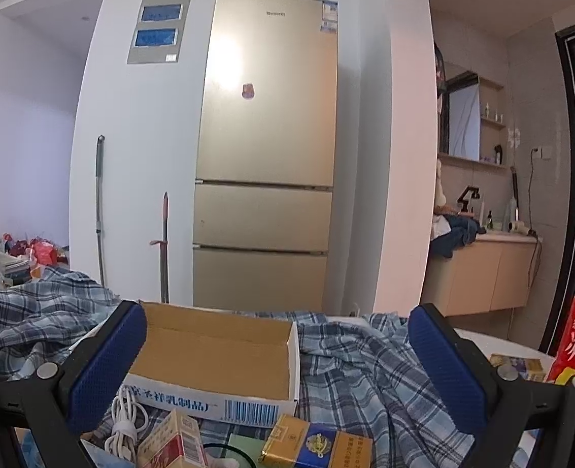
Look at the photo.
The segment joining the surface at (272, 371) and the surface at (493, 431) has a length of thirty-five centimetres.
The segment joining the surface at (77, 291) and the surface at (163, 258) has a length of eighty-nine centimetres.
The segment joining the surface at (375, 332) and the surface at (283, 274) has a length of eighty-one centimetres.
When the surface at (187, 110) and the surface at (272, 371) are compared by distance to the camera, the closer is the surface at (272, 371).
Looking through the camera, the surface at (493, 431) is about five centimetres away.
